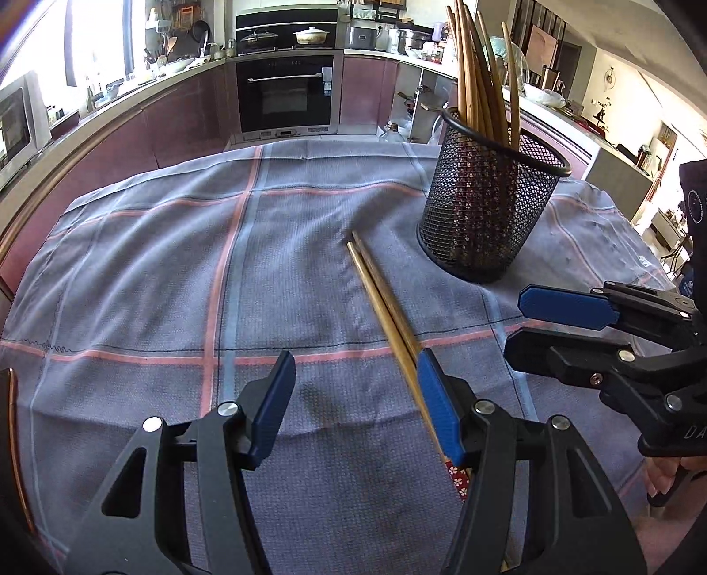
How far is it from the black built-in oven near <287, 92> over to the grey-blue woven cloth near <274, 274> (mm)?
Answer:
2224 mm
How far is it from the spot at <540, 103> over to the spot at <226, 427> (mm)?
Answer:
1226 mm
How far is it from the spot at <370, 169> over to the spot at <536, 104> (mm)?
Answer:
834 mm
How far is it from the spot at <427, 353> over to the spot at <396, 426> (mm)?
Answer:
39 mm
Which is closer to where the photo was taken from, the grey-blue woven cloth near <274, 274> or the spot at <226, 427>?
Answer:
The nearer one is the spot at <226, 427>.
